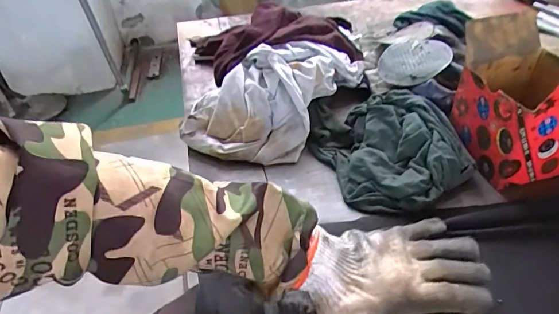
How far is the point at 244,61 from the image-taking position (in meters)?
0.61

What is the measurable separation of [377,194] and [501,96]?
18.8cm

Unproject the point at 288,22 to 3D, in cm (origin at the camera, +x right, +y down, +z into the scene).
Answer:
(1.7, -23.7, 68.6)

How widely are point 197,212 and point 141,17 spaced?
1.98 meters

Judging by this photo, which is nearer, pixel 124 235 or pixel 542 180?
pixel 124 235

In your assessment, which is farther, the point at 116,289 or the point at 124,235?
the point at 116,289

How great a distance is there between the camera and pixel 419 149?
20.22 inches

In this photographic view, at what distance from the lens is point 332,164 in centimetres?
55.5

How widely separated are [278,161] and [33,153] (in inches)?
14.02

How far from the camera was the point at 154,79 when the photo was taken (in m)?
1.87

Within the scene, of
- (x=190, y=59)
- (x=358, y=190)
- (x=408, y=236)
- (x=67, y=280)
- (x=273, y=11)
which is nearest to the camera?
(x=67, y=280)

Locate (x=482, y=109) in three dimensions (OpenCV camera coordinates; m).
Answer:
(0.264, -0.062, 0.508)

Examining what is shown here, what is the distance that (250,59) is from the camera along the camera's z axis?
608mm

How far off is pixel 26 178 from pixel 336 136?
0.43 meters

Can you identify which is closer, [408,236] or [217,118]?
[408,236]

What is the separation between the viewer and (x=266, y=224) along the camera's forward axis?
33.8cm

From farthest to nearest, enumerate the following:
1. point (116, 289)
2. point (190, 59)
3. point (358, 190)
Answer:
point (116, 289) → point (190, 59) → point (358, 190)

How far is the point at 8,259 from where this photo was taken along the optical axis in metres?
0.23

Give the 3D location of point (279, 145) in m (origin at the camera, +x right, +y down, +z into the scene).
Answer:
(0.000, -0.017, 0.565)

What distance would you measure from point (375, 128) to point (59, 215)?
1.400 ft

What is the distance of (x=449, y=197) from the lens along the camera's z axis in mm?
502

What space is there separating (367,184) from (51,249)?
0.37m

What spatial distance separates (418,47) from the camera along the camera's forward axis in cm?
67.1
